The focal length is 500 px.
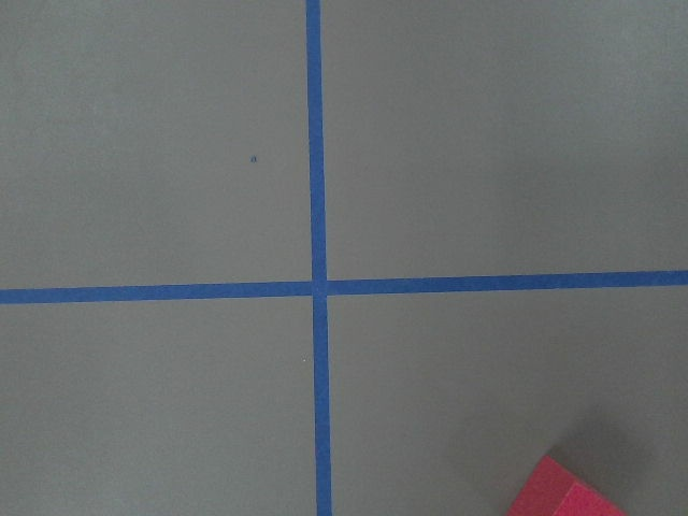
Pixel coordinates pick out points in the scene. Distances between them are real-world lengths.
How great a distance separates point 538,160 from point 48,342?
1.198 feet

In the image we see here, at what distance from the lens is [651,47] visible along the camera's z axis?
0.346 metres

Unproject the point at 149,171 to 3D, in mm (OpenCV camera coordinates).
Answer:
(-139, -63, 356)

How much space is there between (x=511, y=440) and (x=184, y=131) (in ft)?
1.019

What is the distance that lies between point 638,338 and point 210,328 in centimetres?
29.0

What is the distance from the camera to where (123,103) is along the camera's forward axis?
36.1cm

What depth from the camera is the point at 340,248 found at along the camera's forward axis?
34.7 centimetres

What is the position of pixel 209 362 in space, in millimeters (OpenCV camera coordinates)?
(-93, 71, 345)

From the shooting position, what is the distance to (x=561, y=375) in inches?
13.16

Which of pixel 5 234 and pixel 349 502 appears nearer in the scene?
pixel 349 502

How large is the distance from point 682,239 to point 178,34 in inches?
14.97

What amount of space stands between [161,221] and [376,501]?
0.243 m

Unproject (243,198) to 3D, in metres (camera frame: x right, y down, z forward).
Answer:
(-0.071, -0.044, 0.352)

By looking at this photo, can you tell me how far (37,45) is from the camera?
36.7 cm

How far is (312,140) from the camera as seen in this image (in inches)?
13.87

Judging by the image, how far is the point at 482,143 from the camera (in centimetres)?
34.7

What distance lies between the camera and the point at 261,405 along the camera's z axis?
0.342 m

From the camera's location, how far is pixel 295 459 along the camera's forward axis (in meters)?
0.339

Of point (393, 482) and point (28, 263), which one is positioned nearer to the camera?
point (393, 482)

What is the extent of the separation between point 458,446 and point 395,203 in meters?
0.170
